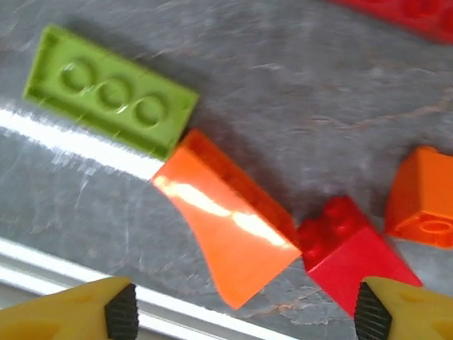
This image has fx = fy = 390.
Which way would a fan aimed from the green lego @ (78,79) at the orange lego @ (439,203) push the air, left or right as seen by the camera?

right

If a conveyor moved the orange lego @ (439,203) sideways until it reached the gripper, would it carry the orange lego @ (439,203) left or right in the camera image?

left

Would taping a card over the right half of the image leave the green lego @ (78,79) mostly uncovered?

yes

